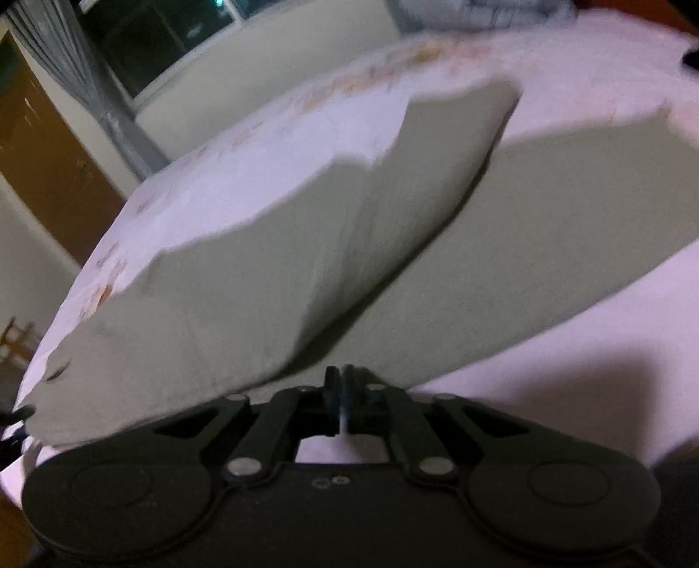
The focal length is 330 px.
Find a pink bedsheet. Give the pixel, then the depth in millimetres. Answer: 262,166, 490 millimetres
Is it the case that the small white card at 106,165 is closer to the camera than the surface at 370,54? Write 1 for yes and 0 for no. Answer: I'd need a view that shows the small white card, and this one doesn't.
